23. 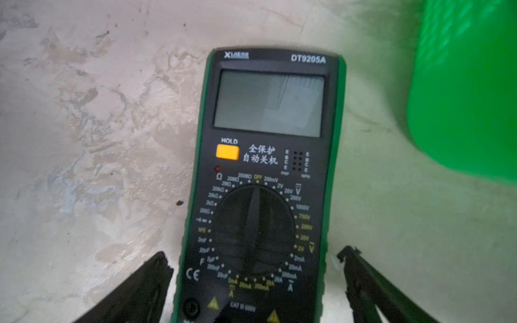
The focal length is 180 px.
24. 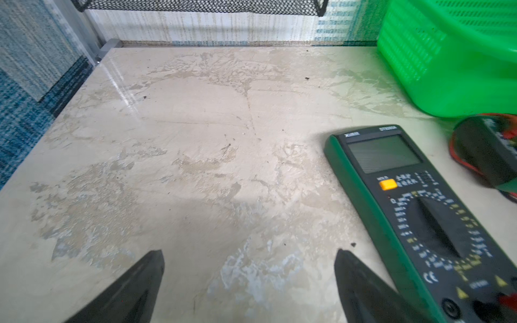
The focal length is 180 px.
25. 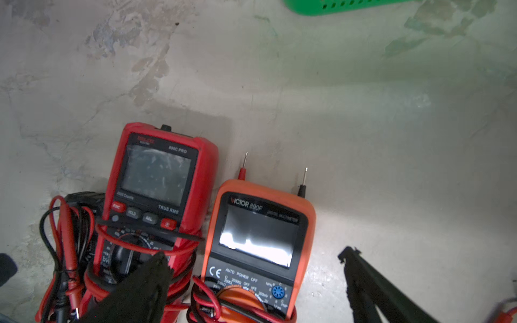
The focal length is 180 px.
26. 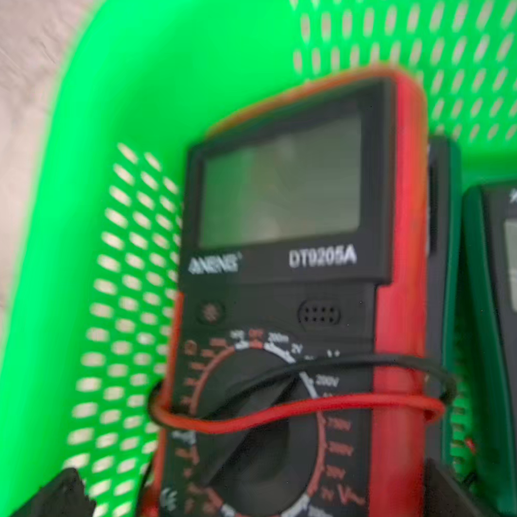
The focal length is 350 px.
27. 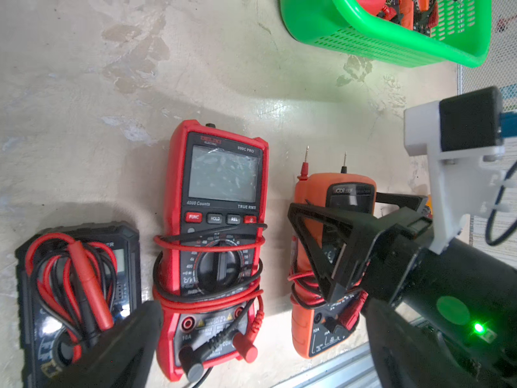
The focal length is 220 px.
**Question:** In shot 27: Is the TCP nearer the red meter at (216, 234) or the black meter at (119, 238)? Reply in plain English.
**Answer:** Considering the red meter at (216, 234) and the black meter at (119, 238), the one nearest the gripper tips turns out to be the red meter.

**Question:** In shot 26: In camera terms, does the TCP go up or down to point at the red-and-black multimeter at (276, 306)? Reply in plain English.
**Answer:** For the jaws to point directly at the red-and-black multimeter at (276, 306), the camera frame direction is up.

